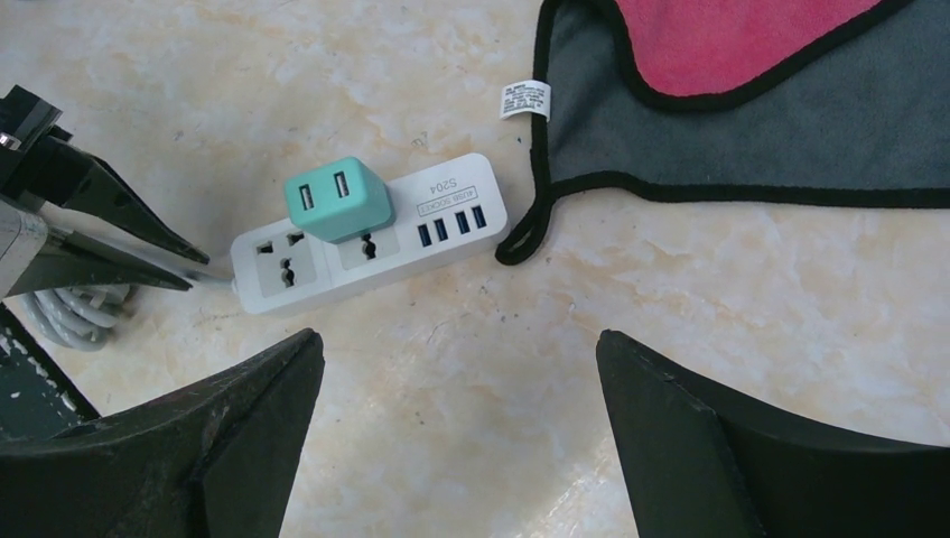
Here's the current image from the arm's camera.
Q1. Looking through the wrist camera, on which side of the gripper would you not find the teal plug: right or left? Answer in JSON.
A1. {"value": "right"}

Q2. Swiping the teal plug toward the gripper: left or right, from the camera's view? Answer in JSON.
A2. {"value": "right"}

